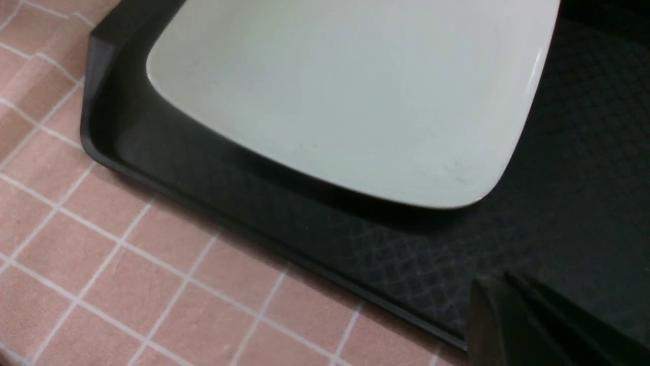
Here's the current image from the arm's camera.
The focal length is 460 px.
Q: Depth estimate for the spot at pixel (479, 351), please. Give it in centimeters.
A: 9.1 cm
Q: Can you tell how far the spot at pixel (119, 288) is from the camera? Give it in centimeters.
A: 27.7 cm
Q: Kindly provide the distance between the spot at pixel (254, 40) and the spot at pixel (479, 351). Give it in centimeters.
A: 30.4 cm
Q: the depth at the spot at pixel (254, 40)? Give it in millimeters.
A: 344 mm
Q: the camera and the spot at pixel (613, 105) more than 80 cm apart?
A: no
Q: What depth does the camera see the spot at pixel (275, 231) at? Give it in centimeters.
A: 28.8 cm
